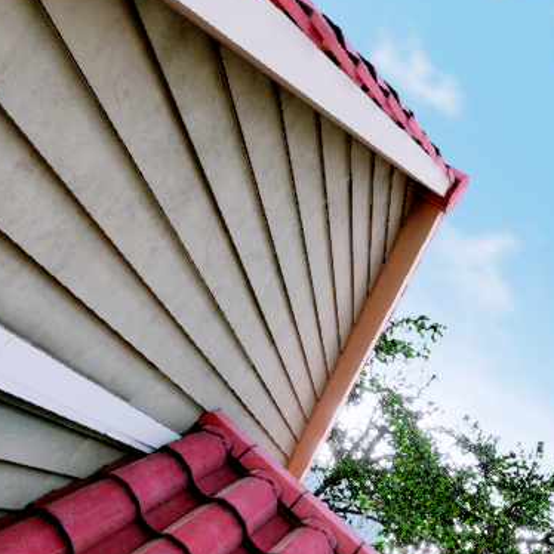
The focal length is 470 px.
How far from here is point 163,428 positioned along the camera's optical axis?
10.0 feet

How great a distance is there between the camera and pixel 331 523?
3.02 meters

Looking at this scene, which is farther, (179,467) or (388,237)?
(388,237)

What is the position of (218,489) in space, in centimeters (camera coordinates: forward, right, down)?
(304, -39, 142)

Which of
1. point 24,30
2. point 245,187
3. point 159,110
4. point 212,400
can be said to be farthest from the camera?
point 212,400

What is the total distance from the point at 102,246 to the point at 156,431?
1507 millimetres

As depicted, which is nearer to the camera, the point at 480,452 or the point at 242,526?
the point at 242,526

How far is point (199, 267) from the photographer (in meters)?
2.51

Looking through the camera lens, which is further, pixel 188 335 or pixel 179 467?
pixel 179 467

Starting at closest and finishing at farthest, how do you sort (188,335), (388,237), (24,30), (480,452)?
(24,30)
(188,335)
(388,237)
(480,452)

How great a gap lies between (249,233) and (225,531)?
1.76 metres

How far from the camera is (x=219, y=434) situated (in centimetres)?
343

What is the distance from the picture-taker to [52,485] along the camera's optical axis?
259cm

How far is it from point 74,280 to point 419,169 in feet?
7.91

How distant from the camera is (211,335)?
9.78 ft

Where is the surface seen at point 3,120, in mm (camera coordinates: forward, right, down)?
(1479, -770, -433)

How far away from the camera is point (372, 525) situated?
110 ft

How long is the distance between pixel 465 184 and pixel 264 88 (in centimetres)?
268

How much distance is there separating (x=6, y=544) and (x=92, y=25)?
2.23 m

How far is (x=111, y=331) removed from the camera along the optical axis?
229 cm

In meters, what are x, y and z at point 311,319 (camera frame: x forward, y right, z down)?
(4.16, 0.32, 0.38)

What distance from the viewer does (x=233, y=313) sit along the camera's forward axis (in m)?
3.04

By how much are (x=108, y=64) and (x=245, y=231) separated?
118 centimetres
